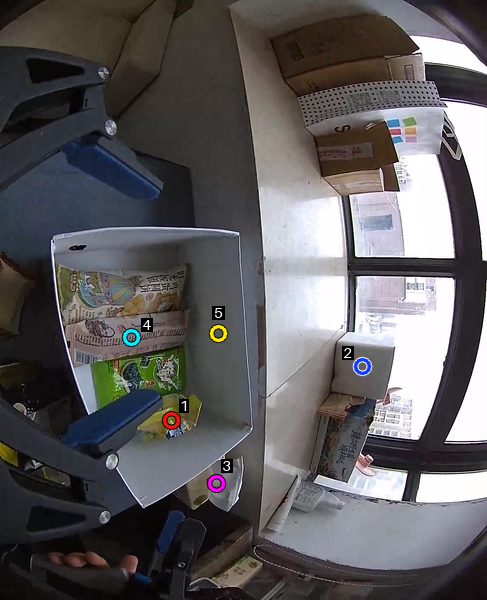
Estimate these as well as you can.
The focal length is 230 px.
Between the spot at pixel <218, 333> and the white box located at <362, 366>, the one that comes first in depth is the spot at pixel <218, 333>.
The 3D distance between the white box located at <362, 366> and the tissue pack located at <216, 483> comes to 48.9 centimetres.
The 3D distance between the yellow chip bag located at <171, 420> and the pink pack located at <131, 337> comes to 12.1 centimetres.
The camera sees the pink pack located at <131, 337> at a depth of 25.7 centimetres.
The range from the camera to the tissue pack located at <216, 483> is 28.6 centimetres.
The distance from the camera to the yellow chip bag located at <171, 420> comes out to 26.5 centimetres.
